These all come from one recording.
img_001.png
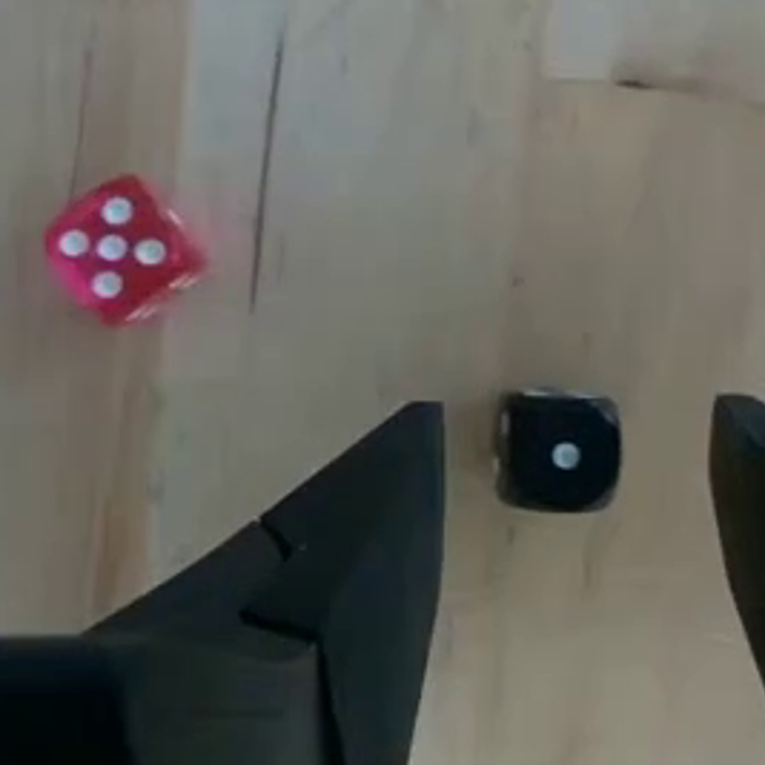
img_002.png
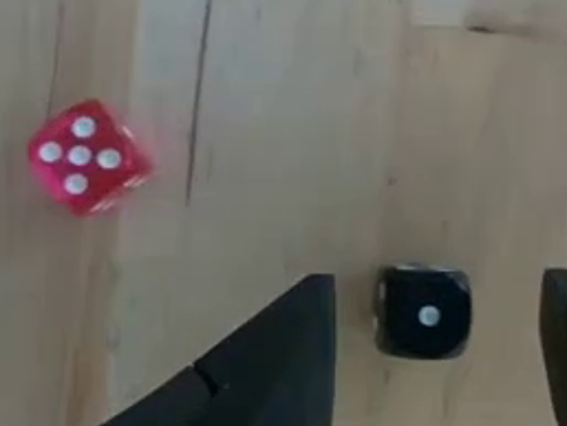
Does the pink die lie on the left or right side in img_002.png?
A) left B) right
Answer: A
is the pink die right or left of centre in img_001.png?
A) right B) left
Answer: B
